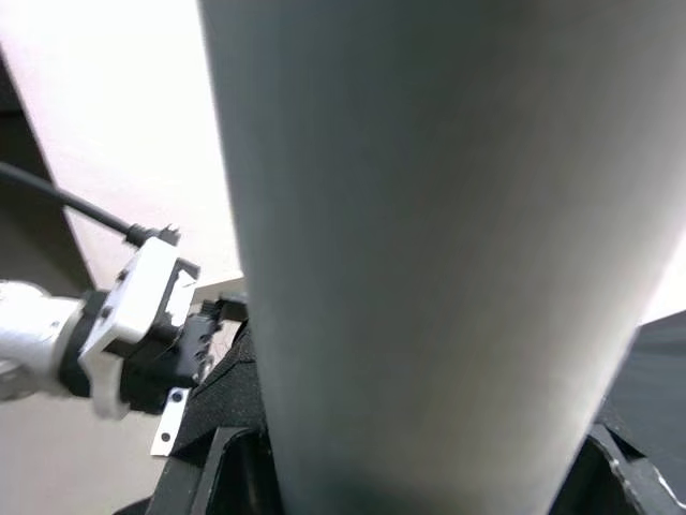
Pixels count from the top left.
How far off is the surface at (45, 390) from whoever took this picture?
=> 24.5 cm
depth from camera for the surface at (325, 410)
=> 5.9 cm
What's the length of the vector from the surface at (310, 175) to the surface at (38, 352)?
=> 25.6 cm
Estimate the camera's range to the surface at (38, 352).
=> 23.4 cm
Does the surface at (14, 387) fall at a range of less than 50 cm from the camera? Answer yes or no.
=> yes
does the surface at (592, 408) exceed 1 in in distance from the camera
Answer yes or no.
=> yes
